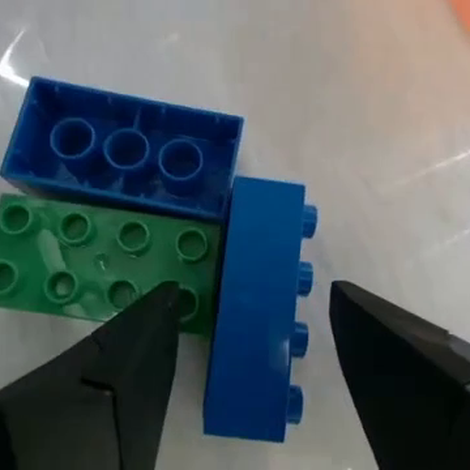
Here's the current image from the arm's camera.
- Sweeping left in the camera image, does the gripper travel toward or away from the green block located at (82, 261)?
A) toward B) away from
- A)
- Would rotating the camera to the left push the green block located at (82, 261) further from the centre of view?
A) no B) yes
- A)
